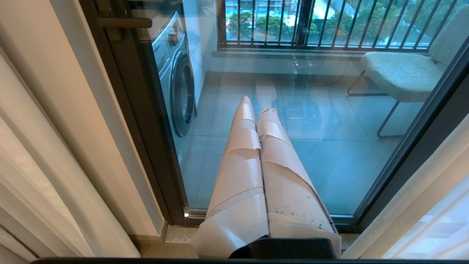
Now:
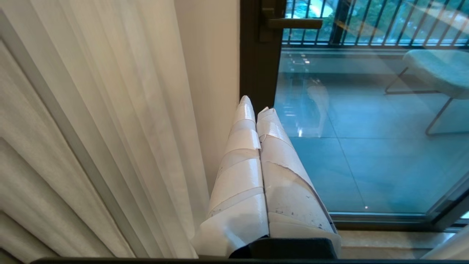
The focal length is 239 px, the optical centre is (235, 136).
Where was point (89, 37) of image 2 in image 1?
out of view
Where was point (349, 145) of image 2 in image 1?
[312, 152]
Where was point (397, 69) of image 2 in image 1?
[358, 72]
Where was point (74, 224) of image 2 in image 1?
out of view
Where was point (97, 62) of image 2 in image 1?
out of view
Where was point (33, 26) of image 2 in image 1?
out of view
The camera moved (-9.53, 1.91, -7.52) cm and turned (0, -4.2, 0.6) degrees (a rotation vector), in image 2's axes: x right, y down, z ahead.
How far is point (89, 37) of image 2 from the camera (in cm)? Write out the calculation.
In image 1: out of view, so can't triangulate
Estimated depth ≈ 35.2 cm
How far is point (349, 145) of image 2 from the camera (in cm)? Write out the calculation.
In image 1: (312, 152)
Lens distortion: small
Without the rotation = (312, 152) rotated by (0, 4.2, -0.6) degrees = (332, 152)
Shift in x = 332 − 349 = -17 px
Pixels from centre = 332 − 235 = 97 px
Depth = (focal length × move right − pixels from centre × move ahead) / shift = (239 × (-9.53) − 97 × (-7.52)) / (-17) = (-2277.67 − (-729.44)) / (-17) = -1548.23 / (-17) = 91.1 cm
